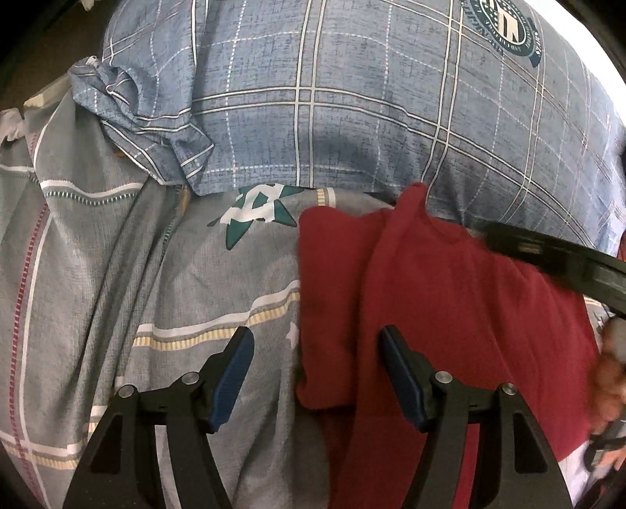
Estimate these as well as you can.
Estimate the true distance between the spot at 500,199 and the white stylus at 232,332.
white stylus not found
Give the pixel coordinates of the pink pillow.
not in this picture
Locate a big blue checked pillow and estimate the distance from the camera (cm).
352,118, 20.3 cm
